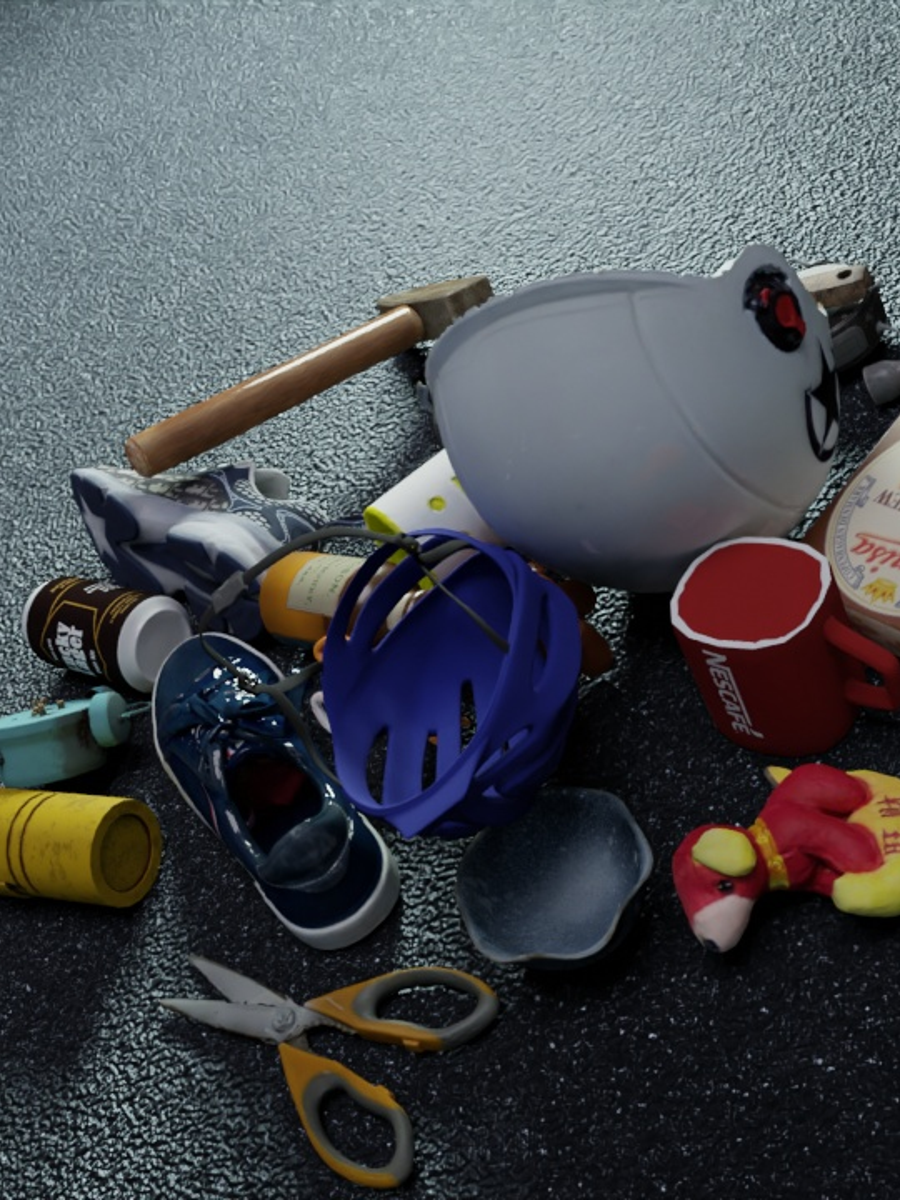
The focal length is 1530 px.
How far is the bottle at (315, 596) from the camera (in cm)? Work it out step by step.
Endpoints: (260, 578), (420, 596)
Physical size ≈ 10.8 cm
Apparent size = sqrt((420 - 260)^2 + (596 - 578)^2) = 161 px
Distance from the camera = focal length * physical size / apparent size = 1530 * 10.8 / 161 = 102.6 cm
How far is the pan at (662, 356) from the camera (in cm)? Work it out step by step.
Endpoints: (436, 345), (870, 359)
Physical size ≈ 31.3 cm
Apparent size = sqrt((870 - 436)^2 + (359 - 345)^2) = 434 px
Distance from the camera = focal length * physical size / apparent size = 1530 * 31.3 / 434 = 110.3 cm
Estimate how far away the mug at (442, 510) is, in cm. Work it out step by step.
Endpoints: (410, 472), (466, 560)
Physical size ≈ 7.2 cm
Apparent size = sqrt((466 - 410)^2 + (560 - 472)^2) = 104 px
Distance from the camera = focal length * physical size / apparent size = 1530 * 7.2 / 104 = 105.9 cm
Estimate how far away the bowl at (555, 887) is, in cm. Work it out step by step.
Endpoints: (456, 874), (650, 873)
Physical size ≈ 10.4 cm
Apparent size = sqrt((650 - 456)^2 + (874 - 873)^2) = 194 px
Distance from the camera = focal length * physical size / apparent size = 1530 * 10.4 / 194 = 82.0 cm
